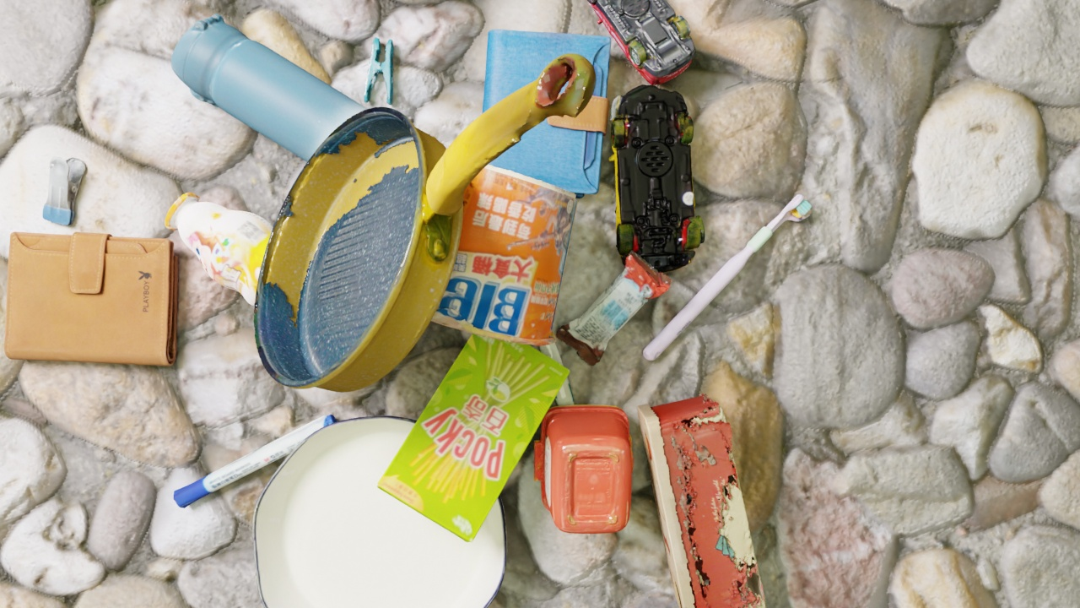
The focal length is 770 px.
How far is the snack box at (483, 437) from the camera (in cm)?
61.1
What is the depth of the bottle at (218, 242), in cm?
62.3
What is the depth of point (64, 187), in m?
0.632
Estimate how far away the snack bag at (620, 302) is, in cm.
63.8
